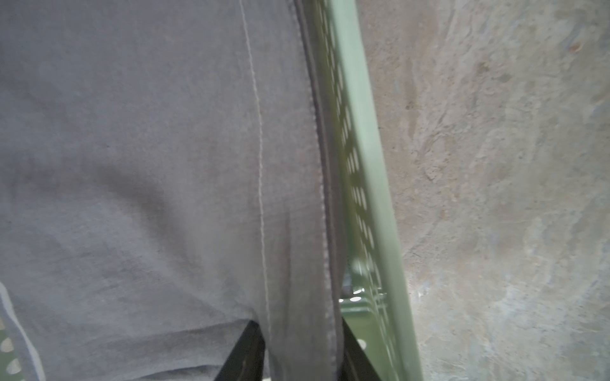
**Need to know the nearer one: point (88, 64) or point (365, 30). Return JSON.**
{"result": "point (88, 64)"}

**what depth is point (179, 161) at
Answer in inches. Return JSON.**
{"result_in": 3.2}

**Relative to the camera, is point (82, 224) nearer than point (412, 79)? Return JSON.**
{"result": true}

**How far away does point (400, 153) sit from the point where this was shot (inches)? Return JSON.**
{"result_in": 5.7}

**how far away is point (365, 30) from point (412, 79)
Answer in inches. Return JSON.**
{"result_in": 1.7}

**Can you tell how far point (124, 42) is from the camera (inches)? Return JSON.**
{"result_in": 3.1}

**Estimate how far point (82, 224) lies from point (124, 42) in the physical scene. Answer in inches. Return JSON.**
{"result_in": 2.9}

